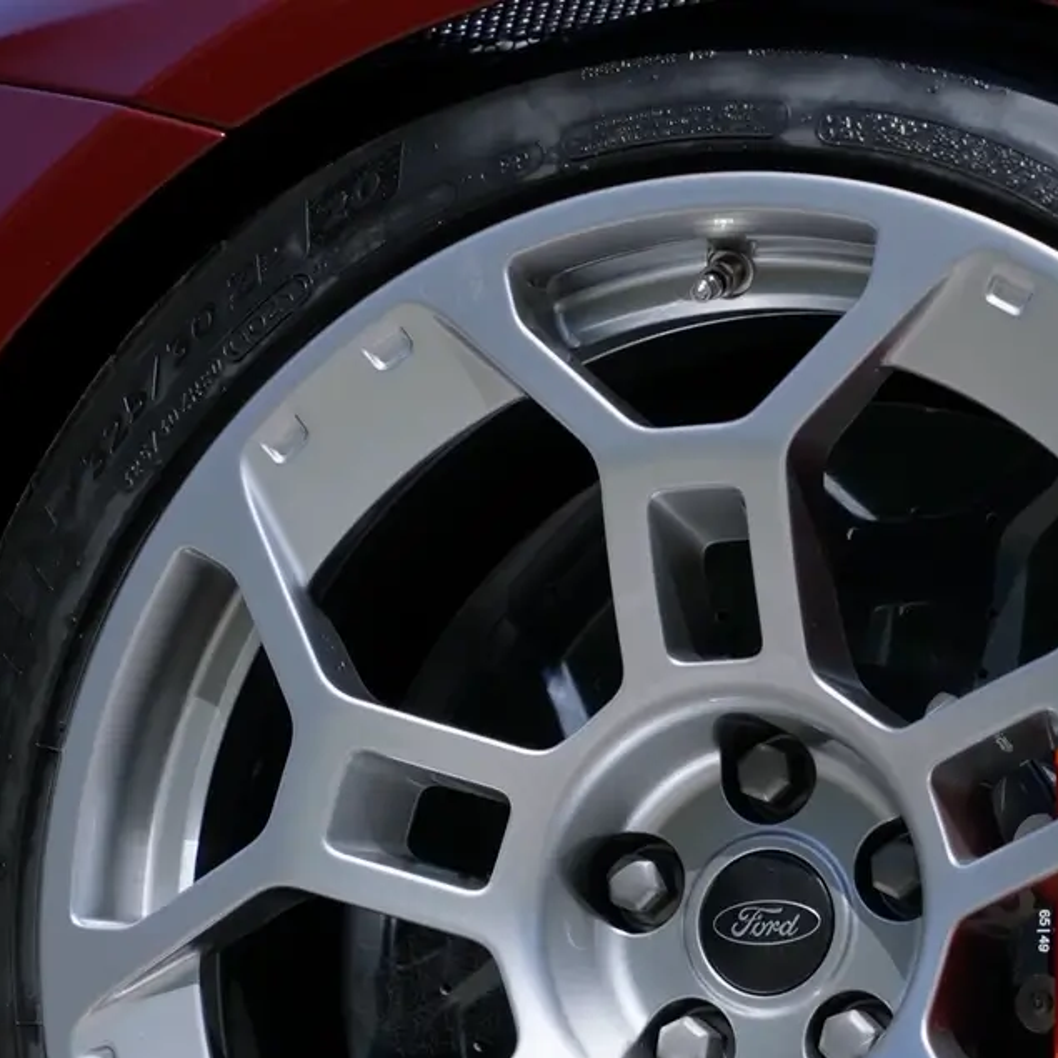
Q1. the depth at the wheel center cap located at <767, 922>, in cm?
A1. Close to 133.0 cm.

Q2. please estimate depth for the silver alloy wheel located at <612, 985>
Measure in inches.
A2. 52.4 in or so.

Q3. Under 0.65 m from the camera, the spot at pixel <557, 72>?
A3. No.

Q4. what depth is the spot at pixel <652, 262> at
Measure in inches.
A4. It's about 51.2 in away.

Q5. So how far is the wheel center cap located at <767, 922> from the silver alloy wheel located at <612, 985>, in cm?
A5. It comes to 6.5 cm.

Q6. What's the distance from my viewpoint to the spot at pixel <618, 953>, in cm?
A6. Depth: 133.5 cm.

